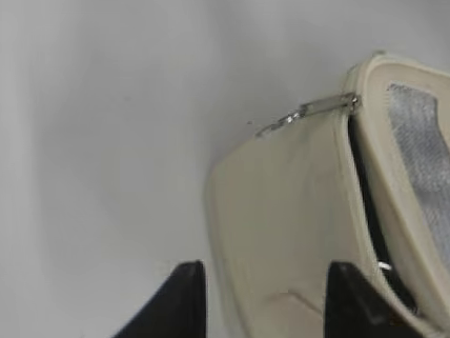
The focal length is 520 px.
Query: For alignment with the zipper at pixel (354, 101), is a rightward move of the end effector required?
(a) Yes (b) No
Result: a
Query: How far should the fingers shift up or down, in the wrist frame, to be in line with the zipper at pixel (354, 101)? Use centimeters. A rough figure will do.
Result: Up: 1 centimeter
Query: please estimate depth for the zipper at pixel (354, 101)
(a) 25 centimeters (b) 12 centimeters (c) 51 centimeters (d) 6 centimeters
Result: a
